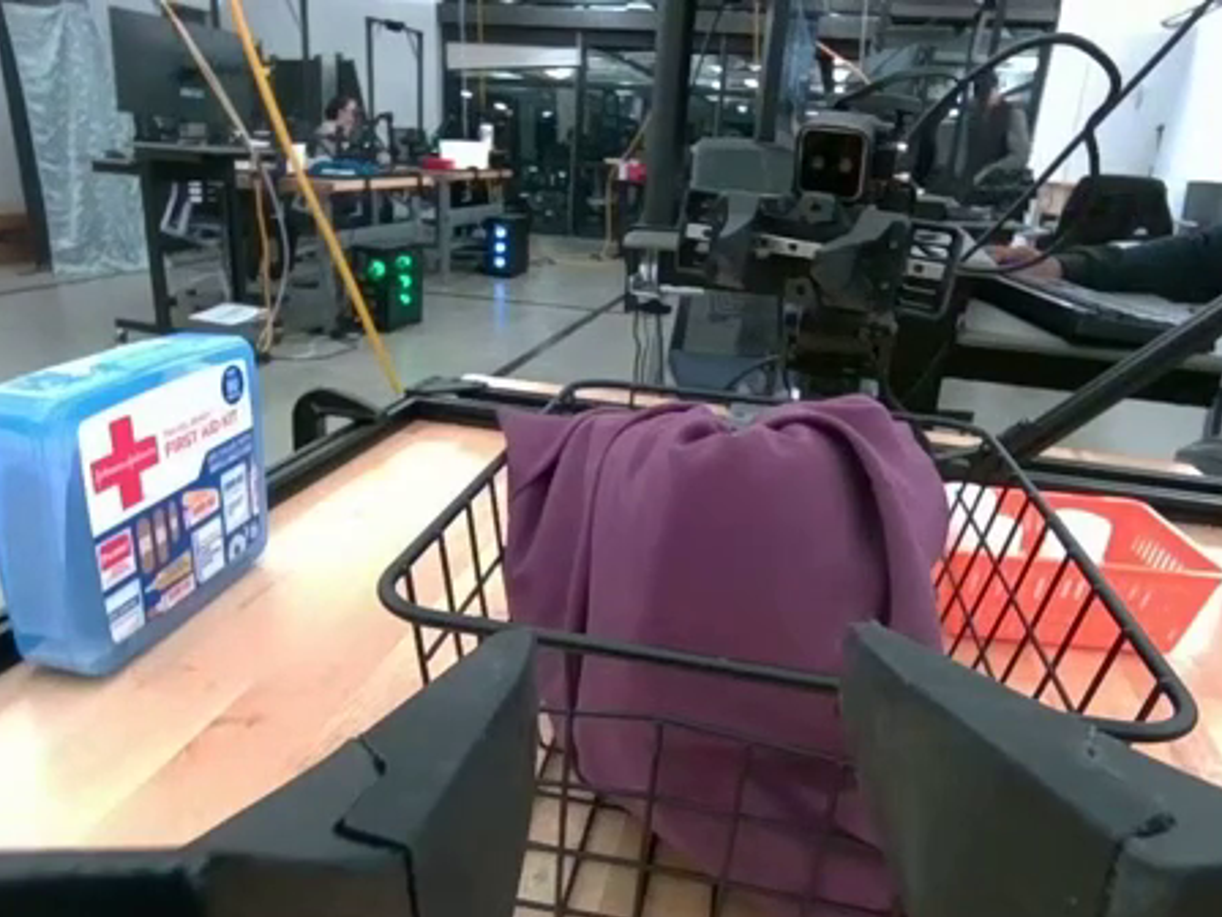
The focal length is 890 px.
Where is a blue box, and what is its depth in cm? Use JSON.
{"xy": [121, 435], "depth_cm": 39.2}
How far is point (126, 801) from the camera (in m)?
0.340
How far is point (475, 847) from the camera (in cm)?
7.5
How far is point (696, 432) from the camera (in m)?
0.257
